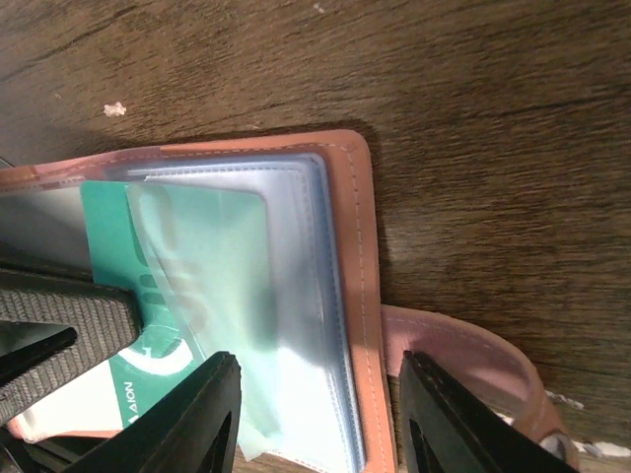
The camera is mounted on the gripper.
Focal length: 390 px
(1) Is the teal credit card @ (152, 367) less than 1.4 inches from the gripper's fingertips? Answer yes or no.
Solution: No
